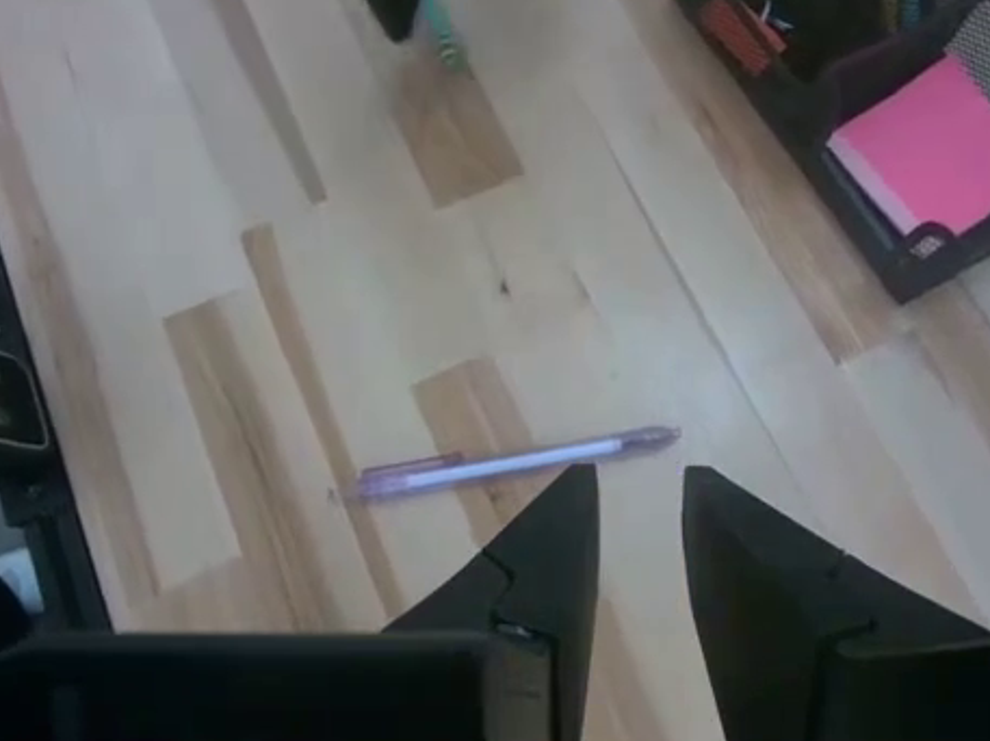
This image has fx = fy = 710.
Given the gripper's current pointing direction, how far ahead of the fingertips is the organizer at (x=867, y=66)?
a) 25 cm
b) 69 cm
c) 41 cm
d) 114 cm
a)

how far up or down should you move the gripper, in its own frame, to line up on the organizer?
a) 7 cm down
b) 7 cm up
b)

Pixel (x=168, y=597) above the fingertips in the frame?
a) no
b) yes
a)

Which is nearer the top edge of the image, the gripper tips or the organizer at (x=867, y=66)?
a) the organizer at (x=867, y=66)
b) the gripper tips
a)

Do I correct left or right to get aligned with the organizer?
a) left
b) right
b)

